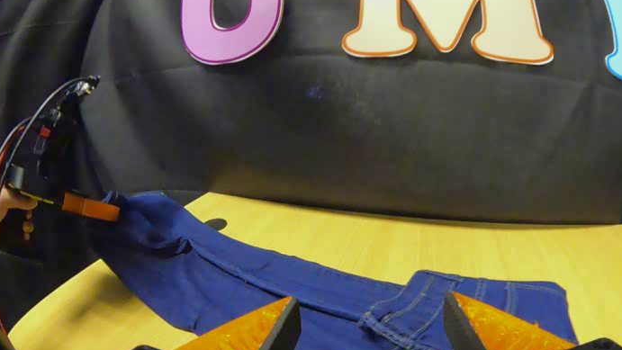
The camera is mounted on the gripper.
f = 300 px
- pixel column 536, row 174 depth (from camera) (cm): 39.6
- depth to pixel column 231, row 95 (cm): 55.0
- sensor-to-waist @ column 419, row 321 distance (cm): 26.0
- viewer distance to pixel column 356, row 52 (cm): 43.6
- pixel column 401, row 345/pixel column 355, row 334 farther from lens: pixel column 355, row 334
- pixel column 529, row 43 camera depth (cm): 32.4
- range to pixel column 511, row 200 (cm): 43.7
